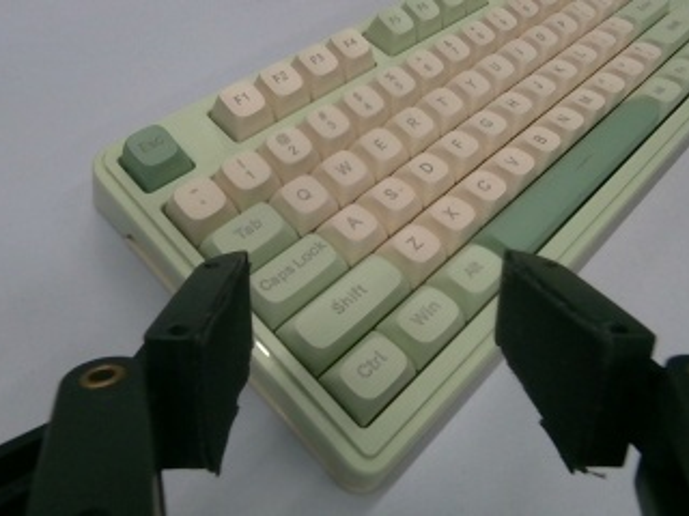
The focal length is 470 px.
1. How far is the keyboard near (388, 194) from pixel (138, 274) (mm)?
About 96 millimetres apart.
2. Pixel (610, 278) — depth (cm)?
I'd estimate 18.7 centimetres.
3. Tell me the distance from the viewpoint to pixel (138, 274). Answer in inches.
6.7 inches, roughly.
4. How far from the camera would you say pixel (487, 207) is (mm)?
Depth: 165 millimetres.
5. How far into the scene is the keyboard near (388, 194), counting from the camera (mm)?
It's roughly 162 millimetres from the lens.
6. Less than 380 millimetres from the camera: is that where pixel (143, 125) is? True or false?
True.
